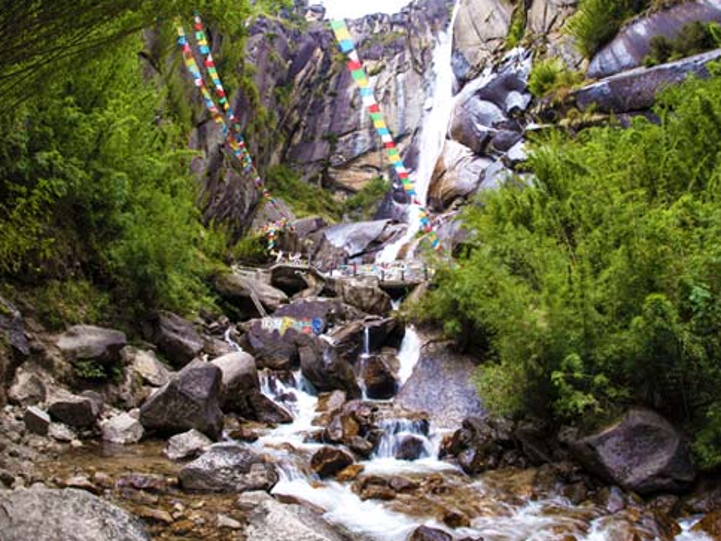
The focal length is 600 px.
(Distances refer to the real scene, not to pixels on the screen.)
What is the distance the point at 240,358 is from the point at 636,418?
5633 millimetres

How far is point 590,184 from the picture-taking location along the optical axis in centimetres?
812

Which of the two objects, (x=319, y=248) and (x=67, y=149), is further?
(x=319, y=248)

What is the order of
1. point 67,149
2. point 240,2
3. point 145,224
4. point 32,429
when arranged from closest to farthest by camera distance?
1. point 240,2
2. point 32,429
3. point 67,149
4. point 145,224

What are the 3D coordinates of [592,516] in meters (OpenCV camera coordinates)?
(2.36, 2.50, 6.02)

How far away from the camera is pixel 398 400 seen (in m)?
10.6

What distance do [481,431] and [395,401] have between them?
2459 millimetres

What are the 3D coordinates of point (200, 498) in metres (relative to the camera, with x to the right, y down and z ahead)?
(-1.43, 2.04, 5.49)

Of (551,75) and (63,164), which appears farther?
(551,75)

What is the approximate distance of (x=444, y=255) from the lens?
39.8ft

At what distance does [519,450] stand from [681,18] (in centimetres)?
1553

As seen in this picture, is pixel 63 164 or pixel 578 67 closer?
pixel 63 164

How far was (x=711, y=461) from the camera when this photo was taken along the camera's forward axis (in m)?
5.84

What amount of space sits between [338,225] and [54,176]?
832 inches

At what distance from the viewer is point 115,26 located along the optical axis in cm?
426

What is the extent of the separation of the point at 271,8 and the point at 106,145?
28.6 m

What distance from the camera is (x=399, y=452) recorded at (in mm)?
8198

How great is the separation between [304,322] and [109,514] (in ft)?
28.5

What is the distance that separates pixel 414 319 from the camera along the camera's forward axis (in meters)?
13.4

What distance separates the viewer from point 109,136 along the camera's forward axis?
30.8 feet

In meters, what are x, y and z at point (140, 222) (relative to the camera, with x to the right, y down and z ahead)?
(-3.66, -0.80, 10.29)

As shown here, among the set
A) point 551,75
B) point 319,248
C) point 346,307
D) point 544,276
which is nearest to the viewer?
point 544,276

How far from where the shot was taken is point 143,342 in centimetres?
1001
